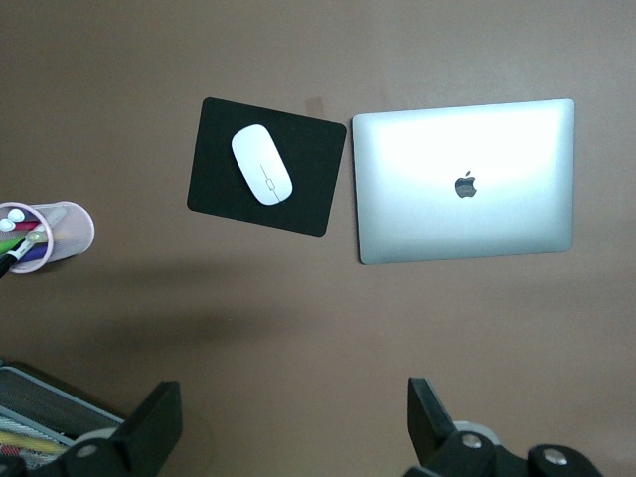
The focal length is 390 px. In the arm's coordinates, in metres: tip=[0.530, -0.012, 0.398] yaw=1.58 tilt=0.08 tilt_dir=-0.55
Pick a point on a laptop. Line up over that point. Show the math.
Laptop: at (463, 182)
Where the gripper would land: (326, 241)
Offset right in the picture ≈ 0.192 m
Offset up in the picture ≈ 0.083 m
Picture right, in the arm's axes = (cos(yaw), sin(yaw)) = (cos(1.58), sin(1.58)) = (-0.009, 1.000)
Picture up, in the arm's axes = (-sin(yaw), cos(yaw)) = (-1.000, -0.009)
Move = offset right · picture right + offset up · picture up = 0.192 · (-0.009, 1.000) + 0.083 · (-1.000, -0.009) = (-0.085, 0.191) m
New position = tip + move = (0.530, -0.012) + (-0.085, 0.191) = (0.445, 0.179) m
Distance to move = √((-0.085)² + 0.191²) = 0.209 m
Lined up to begin with (within 0.02 m)? 0.209 ≥ 0.02, so no
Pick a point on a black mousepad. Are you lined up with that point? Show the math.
Black mousepad: at (309, 195)
Where the gripper would land: (326, 241)
Offset right in the picture ≈ -0.023 m
Offset up in the picture ≈ 0.067 m
Picture right, in the arm's axes = (cos(yaw), sin(yaw)) = (cos(1.58), sin(1.58)) = (-0.009, 1.000)
Picture up, in the arm's axes = (-sin(yaw), cos(yaw)) = (-1.000, -0.009)
Move = offset right · picture right + offset up · picture up = -0.023 · (-0.009, 1.000) + 0.067 · (-1.000, -0.009) = (-0.067, -0.024) m
New position = tip + move = (0.530, -0.012) + (-0.067, -0.024) = (0.463, -0.036) m
Distance to move = √((-0.067)² + (-0.024)²) = 0.071 m
Lined up (within 0.02 m)? 0.071 ≥ 0.02, so no
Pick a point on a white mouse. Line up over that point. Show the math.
White mouse: at (262, 165)
Where the gripper would land: (326, 241)
Offset right in the picture ≈ -0.085 m
Offset up in the picture ≈ 0.110 m
Picture right, in the arm's axes = (cos(yaw), sin(yaw)) = (cos(1.58), sin(1.58)) = (-0.009, 1.000)
Picture up, in the arm's axes = (-sin(yaw), cos(yaw)) = (-1.000, -0.009)
Move = offset right · picture right + offset up · picture up = -0.085 · (-0.009, 1.000) + 0.110 · (-1.000, -0.009) = (-0.109, -0.086) m
New position = tip + move = (0.530, -0.012) + (-0.109, -0.086) = (0.421, -0.098) m
Distance to move = √((-0.109)² + (-0.086)²) = 0.139 m
Lined up to begin with (within 0.02 m)? 0.139 ≥ 0.02, so no
